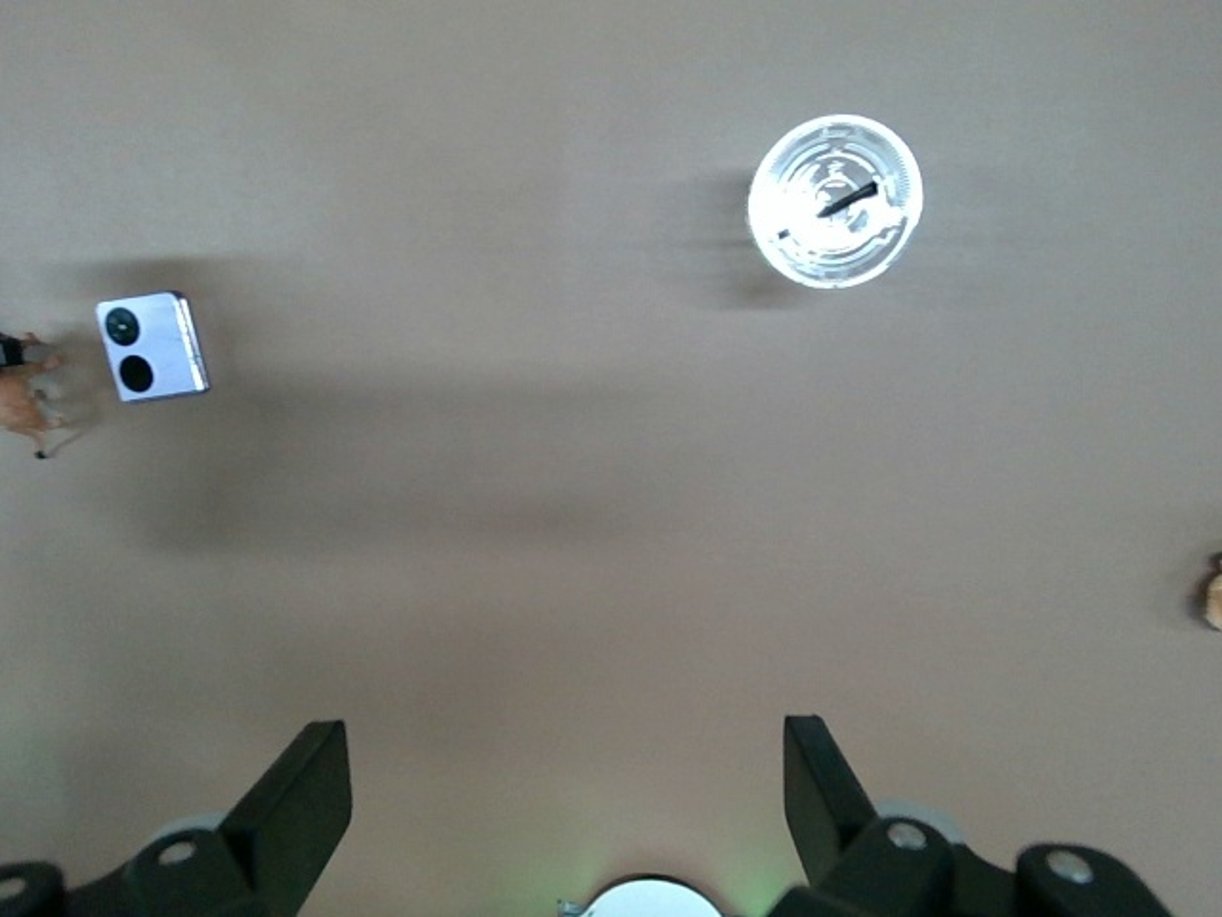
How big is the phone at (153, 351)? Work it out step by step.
Actual size ≈ 8.5 cm
Endpoints: (139, 297), (165, 396)
Apparent size = √((165 - 139)² + (396 - 297)²) = 102 px
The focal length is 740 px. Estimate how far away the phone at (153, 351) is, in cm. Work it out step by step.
Distance = focal length · actual size / apparent size = 740 · 8.5 / 102 = 61.7 cm
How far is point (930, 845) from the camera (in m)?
0.102
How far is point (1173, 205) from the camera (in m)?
0.537
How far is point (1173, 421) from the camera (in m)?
0.573
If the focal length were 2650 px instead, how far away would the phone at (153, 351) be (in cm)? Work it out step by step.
Distance = focal length · actual size / apparent size = 2650 · 8.5 / 102 = 220.8 cm
